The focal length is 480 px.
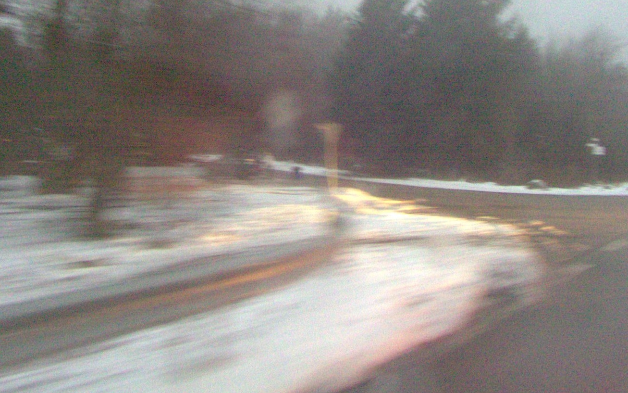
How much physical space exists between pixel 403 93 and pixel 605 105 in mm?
15545

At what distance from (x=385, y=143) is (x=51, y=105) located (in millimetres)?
34799

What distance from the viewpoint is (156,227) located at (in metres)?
8.79

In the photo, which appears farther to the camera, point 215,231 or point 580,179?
point 580,179

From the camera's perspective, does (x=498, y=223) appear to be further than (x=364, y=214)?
No

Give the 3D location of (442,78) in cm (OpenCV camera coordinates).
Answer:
(1083, -953, 3969)

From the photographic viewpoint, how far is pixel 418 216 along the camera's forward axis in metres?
11.6

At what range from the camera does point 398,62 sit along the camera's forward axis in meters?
38.6

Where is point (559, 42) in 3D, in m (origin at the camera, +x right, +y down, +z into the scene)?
(21.52, -13.03, 41.29)

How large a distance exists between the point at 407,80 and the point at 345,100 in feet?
16.6

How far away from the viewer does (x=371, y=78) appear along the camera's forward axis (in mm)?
40837

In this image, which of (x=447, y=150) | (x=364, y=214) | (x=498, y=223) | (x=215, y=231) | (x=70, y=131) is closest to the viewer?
(x=70, y=131)

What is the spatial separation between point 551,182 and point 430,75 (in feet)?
49.9

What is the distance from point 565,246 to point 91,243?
7.66 meters

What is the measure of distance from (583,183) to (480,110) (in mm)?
13255

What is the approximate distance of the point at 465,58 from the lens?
37.1 meters

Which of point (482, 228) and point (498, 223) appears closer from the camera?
point (482, 228)

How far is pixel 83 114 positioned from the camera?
22.9ft

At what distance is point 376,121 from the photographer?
121 feet

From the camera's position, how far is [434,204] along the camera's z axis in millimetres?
15223

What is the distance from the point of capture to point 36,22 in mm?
5645

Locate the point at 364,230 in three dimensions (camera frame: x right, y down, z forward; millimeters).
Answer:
(1006, 632, 9526)

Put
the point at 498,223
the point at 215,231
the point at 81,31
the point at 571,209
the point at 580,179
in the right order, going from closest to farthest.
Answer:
the point at 81,31, the point at 215,231, the point at 498,223, the point at 571,209, the point at 580,179
